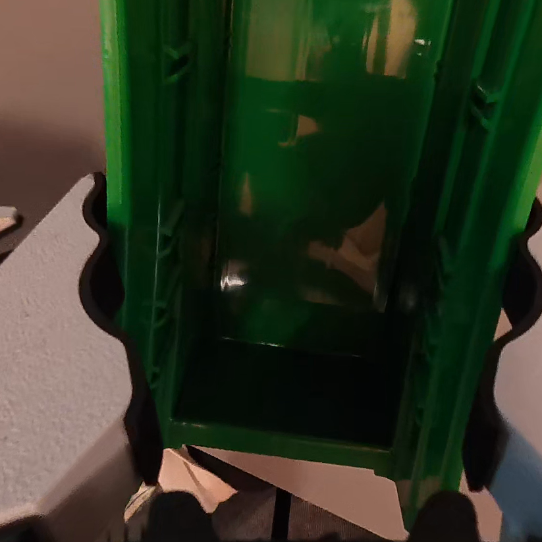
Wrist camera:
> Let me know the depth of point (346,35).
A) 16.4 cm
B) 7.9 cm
A
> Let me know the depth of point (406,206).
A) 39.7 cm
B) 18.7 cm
B
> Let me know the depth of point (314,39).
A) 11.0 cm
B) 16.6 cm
B
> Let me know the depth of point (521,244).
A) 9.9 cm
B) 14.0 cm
A
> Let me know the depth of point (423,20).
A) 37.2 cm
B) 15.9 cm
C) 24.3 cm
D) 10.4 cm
B
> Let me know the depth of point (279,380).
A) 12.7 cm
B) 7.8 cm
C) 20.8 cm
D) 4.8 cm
C
